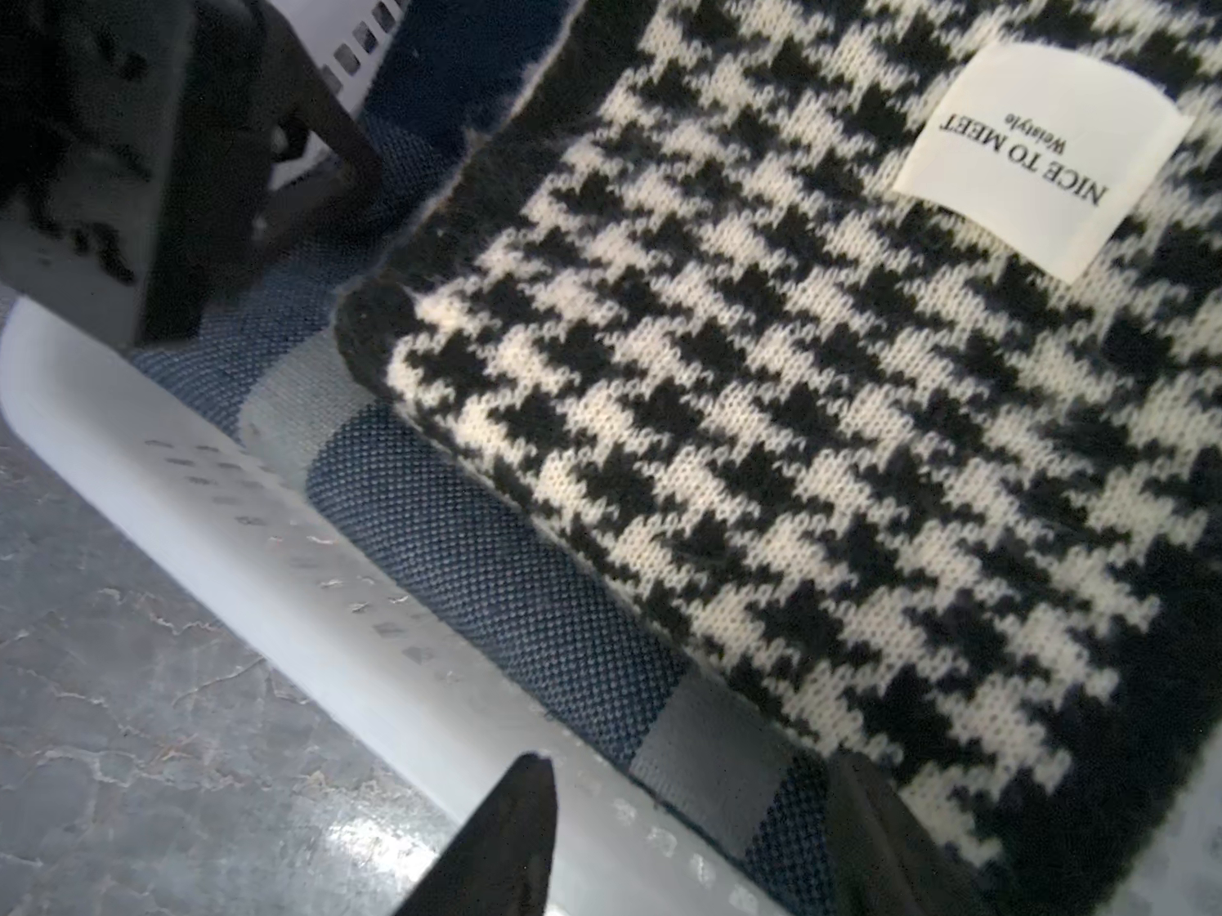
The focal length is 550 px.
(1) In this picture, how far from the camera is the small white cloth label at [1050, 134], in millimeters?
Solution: about 132 mm
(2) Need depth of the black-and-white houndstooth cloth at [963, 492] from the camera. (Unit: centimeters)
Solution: about 12.0 cm
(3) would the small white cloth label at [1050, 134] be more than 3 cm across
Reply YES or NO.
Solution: YES
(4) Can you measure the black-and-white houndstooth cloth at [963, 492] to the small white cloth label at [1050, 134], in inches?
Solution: about 3.4 in
